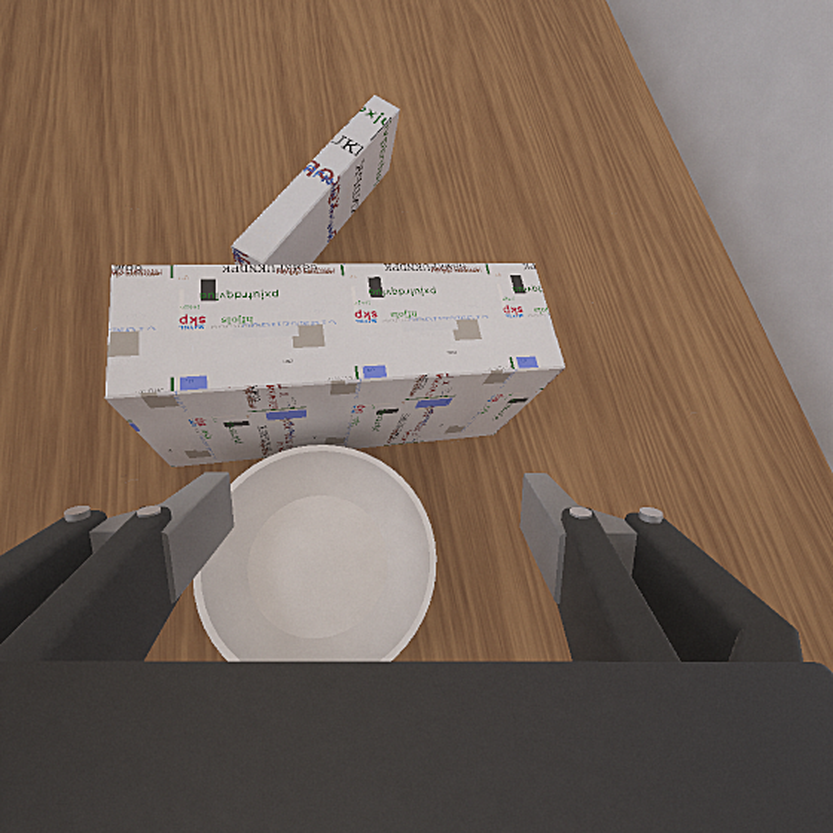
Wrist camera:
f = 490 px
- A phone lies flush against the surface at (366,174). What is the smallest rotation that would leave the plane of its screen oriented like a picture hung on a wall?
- 0 degrees.
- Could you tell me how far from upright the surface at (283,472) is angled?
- 27 degrees.
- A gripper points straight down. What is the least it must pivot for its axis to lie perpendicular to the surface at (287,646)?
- 49 degrees.
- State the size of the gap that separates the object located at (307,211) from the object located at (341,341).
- 3.1 centimetres.
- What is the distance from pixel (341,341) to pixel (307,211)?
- 10.4 centimetres.
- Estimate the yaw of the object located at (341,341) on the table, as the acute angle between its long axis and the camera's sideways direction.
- 10 degrees.
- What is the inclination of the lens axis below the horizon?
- 66 degrees.
